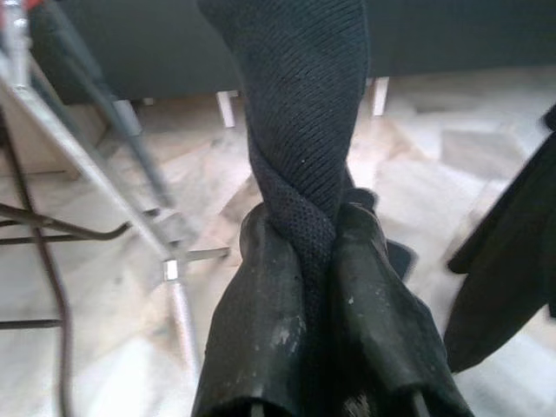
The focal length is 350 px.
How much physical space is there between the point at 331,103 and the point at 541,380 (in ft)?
2.759

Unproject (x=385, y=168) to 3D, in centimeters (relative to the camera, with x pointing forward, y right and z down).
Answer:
(108.1, 33.9, -13.4)

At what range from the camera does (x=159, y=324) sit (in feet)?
2.720

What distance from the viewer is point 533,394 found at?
0.644m

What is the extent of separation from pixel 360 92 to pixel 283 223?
0.035 meters

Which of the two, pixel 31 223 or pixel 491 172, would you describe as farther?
pixel 491 172

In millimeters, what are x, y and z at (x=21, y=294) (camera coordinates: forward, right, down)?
(907, -675, 219)

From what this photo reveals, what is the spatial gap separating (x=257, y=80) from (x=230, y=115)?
1.258 m

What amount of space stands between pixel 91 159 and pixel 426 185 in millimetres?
887

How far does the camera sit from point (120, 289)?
0.894 metres

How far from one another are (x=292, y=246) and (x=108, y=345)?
893 millimetres

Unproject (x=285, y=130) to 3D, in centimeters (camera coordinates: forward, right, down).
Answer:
(7.2, 0.2, -1.7)

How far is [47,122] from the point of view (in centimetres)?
40.4

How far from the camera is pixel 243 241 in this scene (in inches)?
3.02

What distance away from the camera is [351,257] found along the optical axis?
0.211 ft

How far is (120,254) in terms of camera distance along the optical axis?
3.161ft

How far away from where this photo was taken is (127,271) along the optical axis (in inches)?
36.50

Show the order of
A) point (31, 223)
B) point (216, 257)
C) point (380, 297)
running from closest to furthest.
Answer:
point (380, 297) < point (31, 223) < point (216, 257)

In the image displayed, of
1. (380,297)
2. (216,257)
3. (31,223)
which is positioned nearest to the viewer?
(380,297)

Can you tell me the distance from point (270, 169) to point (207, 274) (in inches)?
34.36

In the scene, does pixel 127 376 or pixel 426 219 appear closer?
pixel 127 376

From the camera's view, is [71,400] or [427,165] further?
[427,165]

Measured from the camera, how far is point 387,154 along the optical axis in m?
1.124
